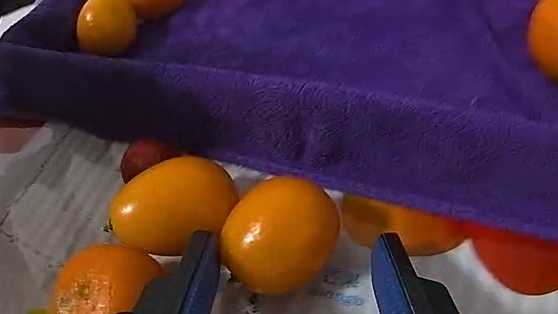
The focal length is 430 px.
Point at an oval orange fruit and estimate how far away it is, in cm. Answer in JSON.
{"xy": [281, 235], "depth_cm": 11.2}
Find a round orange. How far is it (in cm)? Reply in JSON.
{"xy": [104, 287], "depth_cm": 10.2}
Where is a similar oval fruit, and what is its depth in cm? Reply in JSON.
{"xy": [173, 195], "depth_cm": 12.2}
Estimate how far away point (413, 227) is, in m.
0.13
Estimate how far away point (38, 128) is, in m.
0.20
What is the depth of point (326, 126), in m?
0.13
